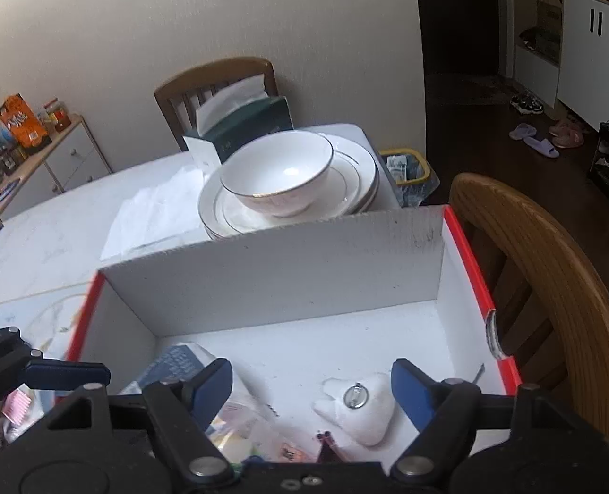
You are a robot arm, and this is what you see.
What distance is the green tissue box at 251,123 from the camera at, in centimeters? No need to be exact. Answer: approximately 49 centimeters
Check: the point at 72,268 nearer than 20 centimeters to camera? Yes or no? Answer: no
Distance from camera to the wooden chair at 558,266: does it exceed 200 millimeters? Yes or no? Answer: yes
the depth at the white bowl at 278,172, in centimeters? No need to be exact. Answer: approximately 38 centimeters
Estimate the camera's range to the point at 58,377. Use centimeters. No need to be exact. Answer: approximately 15 centimeters
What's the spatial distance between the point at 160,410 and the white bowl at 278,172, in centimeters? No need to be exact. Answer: approximately 33 centimeters
